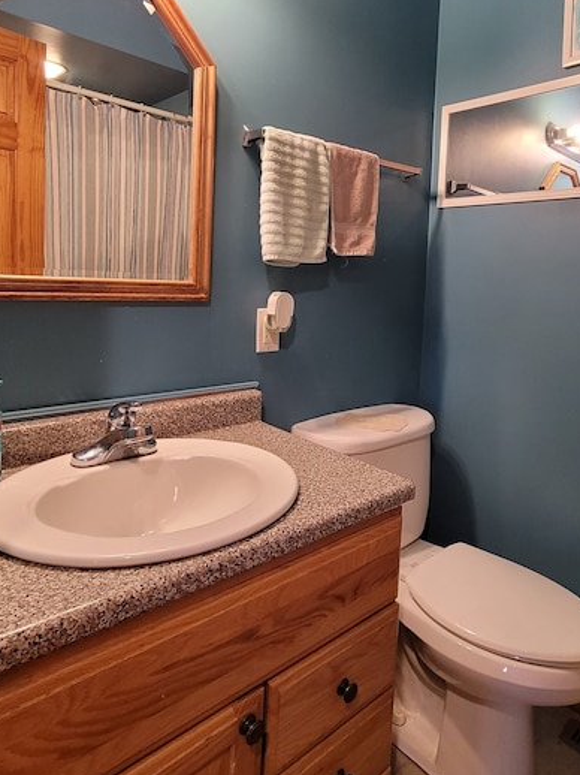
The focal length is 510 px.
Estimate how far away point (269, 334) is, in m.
1.349
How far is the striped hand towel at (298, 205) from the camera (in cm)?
131.6
